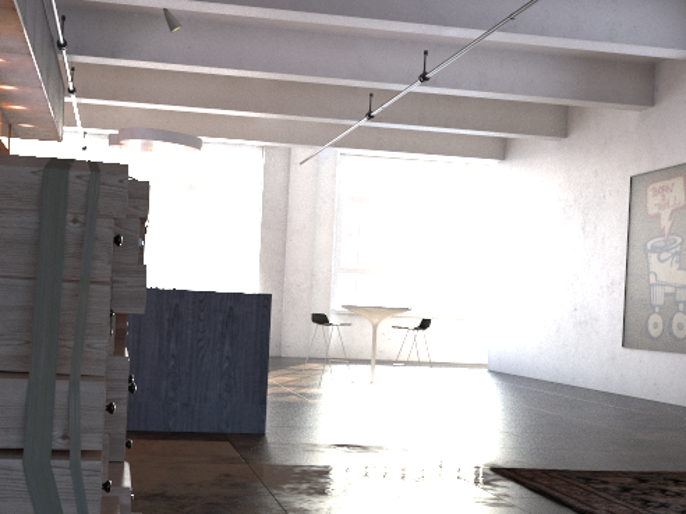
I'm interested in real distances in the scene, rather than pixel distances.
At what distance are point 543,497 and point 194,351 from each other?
3199mm

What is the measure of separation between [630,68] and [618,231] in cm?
208

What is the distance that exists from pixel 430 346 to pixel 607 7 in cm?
1218

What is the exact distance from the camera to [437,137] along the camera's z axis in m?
20.1

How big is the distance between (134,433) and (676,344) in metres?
7.49

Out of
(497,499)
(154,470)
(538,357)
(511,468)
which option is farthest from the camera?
(538,357)

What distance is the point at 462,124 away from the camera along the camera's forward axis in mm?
17230

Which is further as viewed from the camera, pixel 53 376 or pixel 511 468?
pixel 511 468

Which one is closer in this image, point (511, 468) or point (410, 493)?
point (410, 493)

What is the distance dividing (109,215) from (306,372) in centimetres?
1361

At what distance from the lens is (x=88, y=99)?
53.8ft

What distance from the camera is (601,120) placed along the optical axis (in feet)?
53.3

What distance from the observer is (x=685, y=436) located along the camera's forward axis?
9595 millimetres

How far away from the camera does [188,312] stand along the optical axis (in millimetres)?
8388

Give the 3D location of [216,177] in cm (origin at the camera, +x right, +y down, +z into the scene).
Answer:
(-224, -140, 2217)

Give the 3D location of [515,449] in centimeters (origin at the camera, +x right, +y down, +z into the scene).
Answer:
(115, 128, 813)

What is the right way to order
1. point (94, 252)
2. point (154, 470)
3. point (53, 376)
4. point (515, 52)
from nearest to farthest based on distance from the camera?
point (53, 376), point (94, 252), point (154, 470), point (515, 52)

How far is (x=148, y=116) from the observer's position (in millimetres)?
19293

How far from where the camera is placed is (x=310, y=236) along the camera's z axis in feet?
73.3

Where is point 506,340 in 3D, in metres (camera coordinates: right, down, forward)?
(2.62, 1.34, 19.59)

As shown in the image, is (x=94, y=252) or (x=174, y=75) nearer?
(x=94, y=252)

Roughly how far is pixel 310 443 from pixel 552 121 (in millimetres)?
10510

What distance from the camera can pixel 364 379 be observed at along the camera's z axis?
15817mm
